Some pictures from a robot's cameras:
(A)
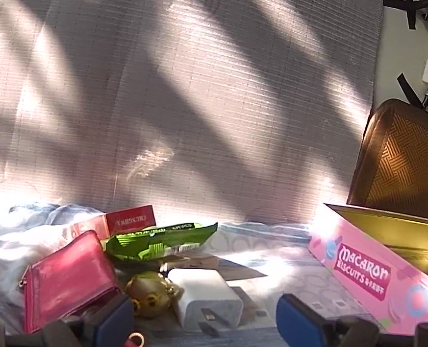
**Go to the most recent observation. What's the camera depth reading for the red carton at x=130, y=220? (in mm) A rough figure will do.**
About 339 mm.

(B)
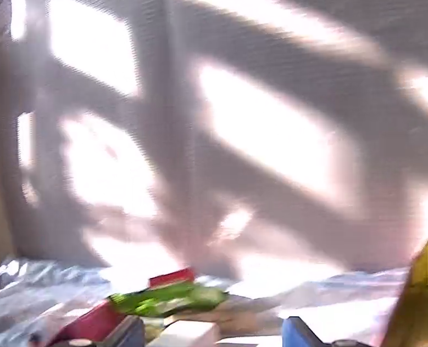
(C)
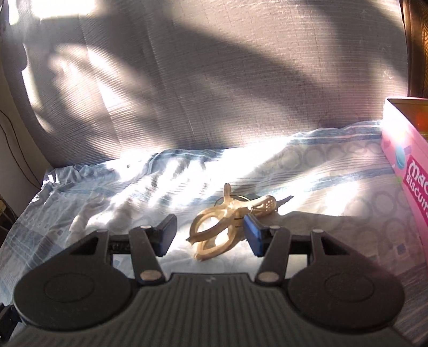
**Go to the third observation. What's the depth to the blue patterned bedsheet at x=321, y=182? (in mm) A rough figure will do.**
About 194 mm.

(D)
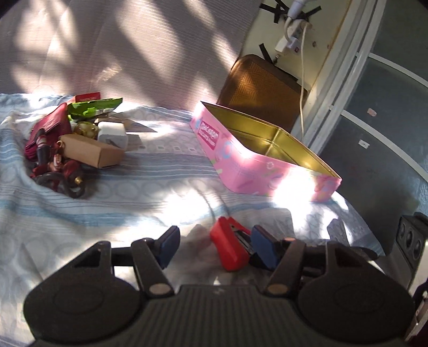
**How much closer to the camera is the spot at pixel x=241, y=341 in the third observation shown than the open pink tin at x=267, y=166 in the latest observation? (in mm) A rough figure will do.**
268 mm.

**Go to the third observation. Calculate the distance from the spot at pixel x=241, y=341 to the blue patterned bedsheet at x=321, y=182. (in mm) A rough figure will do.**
About 200 mm.

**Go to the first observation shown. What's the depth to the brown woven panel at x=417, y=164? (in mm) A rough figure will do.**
About 567 mm.

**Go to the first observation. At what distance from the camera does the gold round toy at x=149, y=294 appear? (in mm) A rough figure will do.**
About 253 mm.

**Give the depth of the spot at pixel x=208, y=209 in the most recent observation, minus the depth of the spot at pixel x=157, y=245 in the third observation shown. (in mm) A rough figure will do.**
153 mm.

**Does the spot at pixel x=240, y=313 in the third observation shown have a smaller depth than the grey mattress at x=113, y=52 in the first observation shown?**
Yes.

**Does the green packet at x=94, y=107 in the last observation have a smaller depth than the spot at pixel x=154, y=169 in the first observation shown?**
Yes.

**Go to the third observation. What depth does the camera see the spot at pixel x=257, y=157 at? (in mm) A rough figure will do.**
About 249 mm.

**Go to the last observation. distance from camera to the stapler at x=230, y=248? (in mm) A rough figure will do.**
About 183 mm.

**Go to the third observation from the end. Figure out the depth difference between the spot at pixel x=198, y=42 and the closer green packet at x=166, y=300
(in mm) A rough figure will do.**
About 146 mm.

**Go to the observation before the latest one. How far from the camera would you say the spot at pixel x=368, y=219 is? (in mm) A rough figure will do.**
About 136 mm.

